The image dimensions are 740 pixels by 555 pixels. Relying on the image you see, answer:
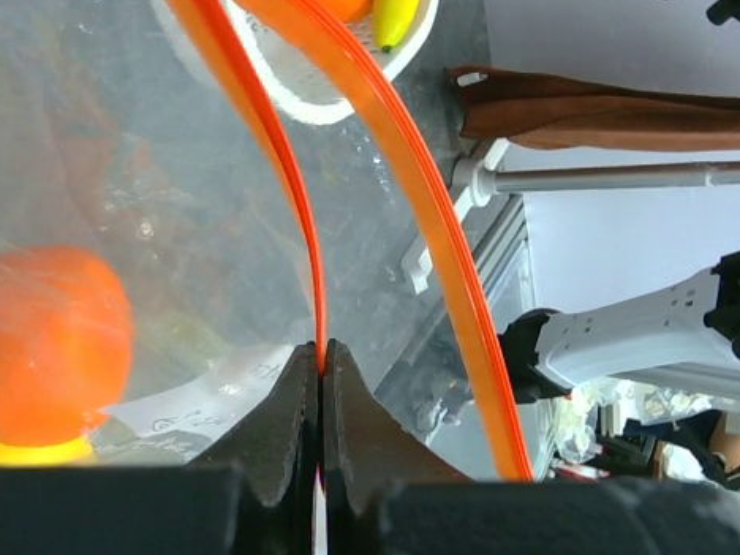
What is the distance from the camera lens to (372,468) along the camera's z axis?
3.11 inches

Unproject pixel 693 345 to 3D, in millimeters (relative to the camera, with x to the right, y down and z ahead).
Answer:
(258, 54, 511)

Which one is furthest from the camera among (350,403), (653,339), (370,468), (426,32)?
(653,339)

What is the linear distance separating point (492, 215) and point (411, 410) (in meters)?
0.302

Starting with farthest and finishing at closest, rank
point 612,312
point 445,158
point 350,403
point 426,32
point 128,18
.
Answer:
1. point 445,158
2. point 612,312
3. point 426,32
4. point 128,18
5. point 350,403

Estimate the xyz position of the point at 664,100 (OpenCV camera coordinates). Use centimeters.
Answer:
(26.9, -16.2, 58.4)

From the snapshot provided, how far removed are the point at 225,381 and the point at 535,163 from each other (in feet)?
1.651

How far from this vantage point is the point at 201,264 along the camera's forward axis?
0.406 m

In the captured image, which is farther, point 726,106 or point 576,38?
point 576,38

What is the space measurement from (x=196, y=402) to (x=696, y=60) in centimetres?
62.8

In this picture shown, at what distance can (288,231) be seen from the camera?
0.478 metres

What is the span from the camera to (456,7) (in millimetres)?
688

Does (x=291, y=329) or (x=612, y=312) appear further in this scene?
(x=612, y=312)

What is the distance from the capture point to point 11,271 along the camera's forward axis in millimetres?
288

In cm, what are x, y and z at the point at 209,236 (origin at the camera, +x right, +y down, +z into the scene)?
(-10.8, -2.8, 41.1)

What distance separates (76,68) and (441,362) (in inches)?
20.75

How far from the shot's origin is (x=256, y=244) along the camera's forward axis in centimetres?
45.1

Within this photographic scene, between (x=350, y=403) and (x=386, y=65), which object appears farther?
(x=386, y=65)

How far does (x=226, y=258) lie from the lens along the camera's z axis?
1.398 feet

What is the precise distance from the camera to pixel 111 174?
342 mm

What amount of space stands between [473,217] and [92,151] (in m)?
0.536

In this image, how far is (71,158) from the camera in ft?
1.048

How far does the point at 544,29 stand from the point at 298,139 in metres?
0.412
